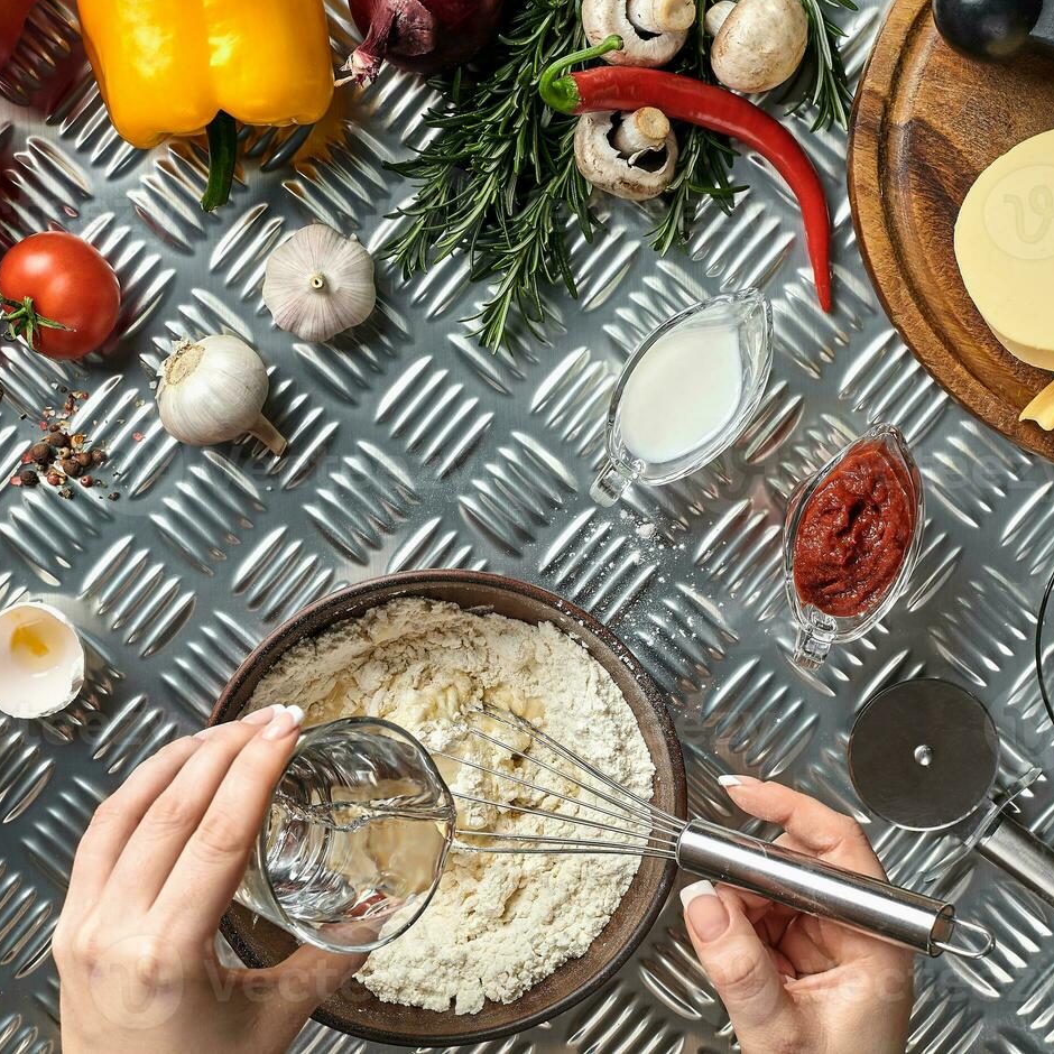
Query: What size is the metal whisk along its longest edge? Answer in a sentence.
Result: My estimate is 232mm.
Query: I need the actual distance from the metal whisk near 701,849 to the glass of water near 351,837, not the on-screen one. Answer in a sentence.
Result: The distance is about 137mm.
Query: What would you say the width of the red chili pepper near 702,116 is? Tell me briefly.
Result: Roughly 19mm.
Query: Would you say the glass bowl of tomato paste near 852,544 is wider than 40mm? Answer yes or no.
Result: yes
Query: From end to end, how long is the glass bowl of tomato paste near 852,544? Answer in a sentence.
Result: I'd say 112mm.
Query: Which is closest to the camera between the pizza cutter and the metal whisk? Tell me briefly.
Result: The metal whisk, it seems.
